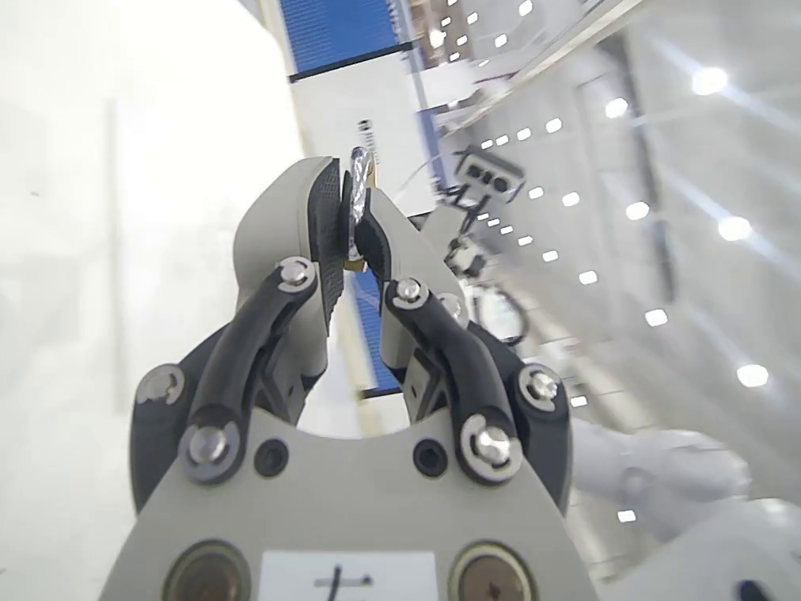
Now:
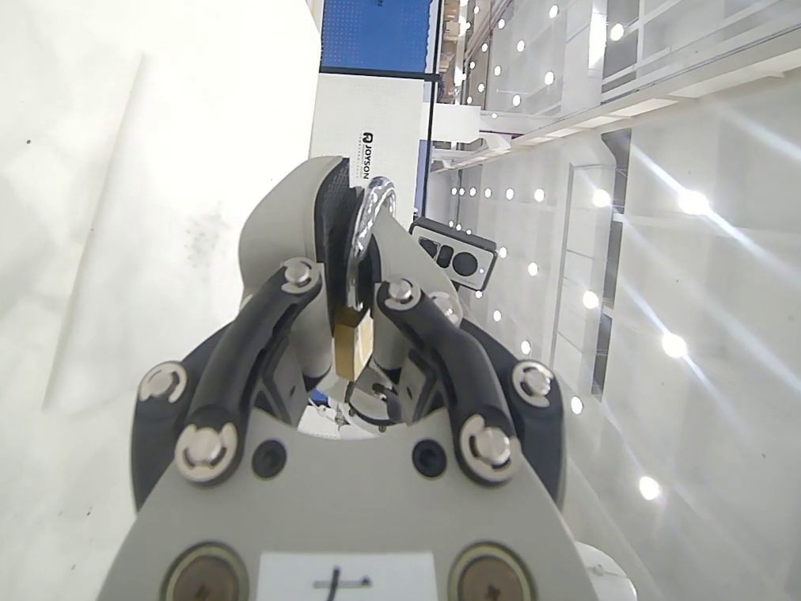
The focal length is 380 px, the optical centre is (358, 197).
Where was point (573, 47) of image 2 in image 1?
out of view
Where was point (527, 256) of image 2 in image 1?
[560, 188]
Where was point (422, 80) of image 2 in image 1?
[400, 52]
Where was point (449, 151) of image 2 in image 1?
[451, 113]
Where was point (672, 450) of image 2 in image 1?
[764, 331]
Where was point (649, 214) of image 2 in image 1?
[668, 108]
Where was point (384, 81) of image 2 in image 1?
[364, 67]
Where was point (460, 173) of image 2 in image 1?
[468, 130]
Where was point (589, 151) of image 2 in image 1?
[589, 66]
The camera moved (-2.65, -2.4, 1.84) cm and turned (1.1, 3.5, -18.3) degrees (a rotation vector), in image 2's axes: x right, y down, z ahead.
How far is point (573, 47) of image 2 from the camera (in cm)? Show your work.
In image 1: out of view, so can't triangulate
Depth by eye ≈ 479.2 cm
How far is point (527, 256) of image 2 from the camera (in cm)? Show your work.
In image 1: (560, 188)
Lens distortion: small
Without the rotation = (560, 188) rotated by (-1.1, -3.5, 18.3) degrees = (523, 254)
Shift in x = 523 - 527 = -4 px, too small to triangulate
Depth by eye ≈ 592.3 cm
